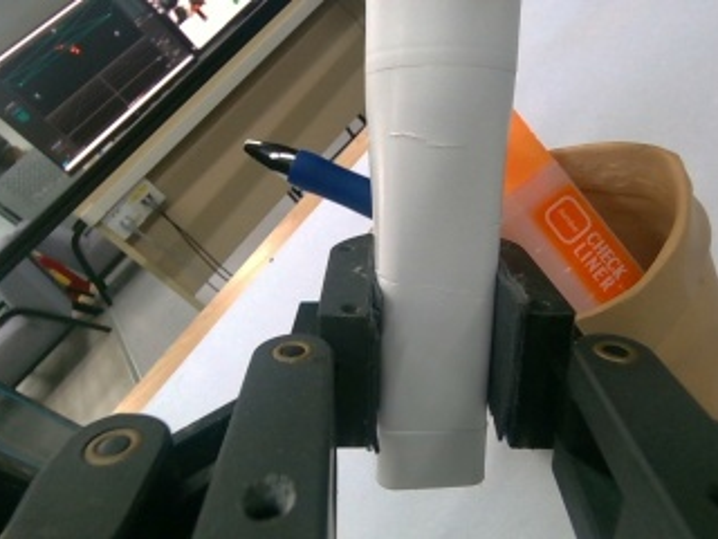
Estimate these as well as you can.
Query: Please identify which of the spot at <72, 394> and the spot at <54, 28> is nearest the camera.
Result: Pretty sure it's the spot at <54, 28>.
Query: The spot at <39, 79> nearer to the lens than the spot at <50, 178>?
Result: Yes.
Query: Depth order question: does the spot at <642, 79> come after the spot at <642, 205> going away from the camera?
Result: Yes.
